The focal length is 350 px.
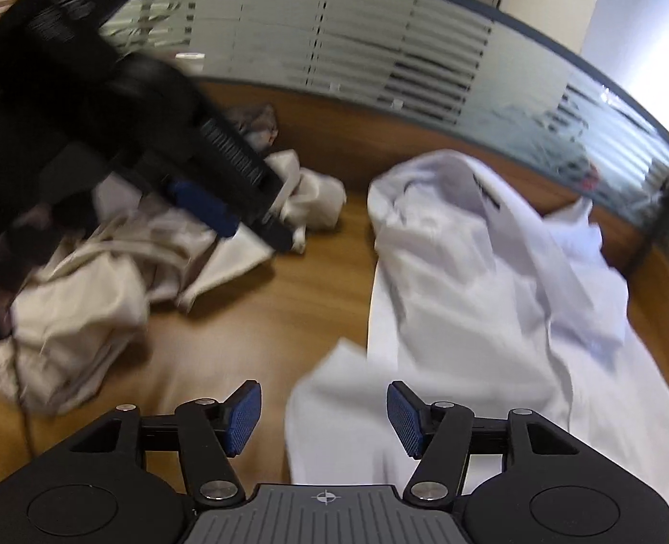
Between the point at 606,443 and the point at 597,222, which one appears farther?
the point at 597,222

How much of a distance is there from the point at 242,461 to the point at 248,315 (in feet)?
0.43

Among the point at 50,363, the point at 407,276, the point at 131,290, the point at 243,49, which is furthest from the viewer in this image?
the point at 243,49

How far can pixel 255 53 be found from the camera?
0.45 meters

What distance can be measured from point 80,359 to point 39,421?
0.193ft

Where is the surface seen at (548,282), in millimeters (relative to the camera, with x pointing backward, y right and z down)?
(-371, 250, 7)

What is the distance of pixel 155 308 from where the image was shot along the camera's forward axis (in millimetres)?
283

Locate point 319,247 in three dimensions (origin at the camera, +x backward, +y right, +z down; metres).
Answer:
(-0.411, -0.017, -0.028)

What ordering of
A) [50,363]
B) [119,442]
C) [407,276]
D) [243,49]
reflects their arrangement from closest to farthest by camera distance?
[119,442] < [50,363] < [407,276] < [243,49]

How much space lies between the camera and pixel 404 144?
1.726 ft

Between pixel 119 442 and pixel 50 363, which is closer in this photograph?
pixel 119 442

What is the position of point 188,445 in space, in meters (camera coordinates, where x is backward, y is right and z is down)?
(-0.067, -0.031, 0.037)

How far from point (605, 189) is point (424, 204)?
438mm

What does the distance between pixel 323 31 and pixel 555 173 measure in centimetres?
44.5

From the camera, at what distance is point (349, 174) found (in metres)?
0.56

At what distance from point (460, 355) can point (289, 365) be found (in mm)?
144

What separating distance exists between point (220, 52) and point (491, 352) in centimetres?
52.6

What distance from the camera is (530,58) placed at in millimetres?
423

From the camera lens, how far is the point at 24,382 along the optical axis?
0.18m

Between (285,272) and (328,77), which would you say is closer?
(285,272)

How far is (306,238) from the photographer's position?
16.47 inches

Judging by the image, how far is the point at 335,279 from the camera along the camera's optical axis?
0.37 metres

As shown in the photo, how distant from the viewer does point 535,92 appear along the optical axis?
18.01 inches
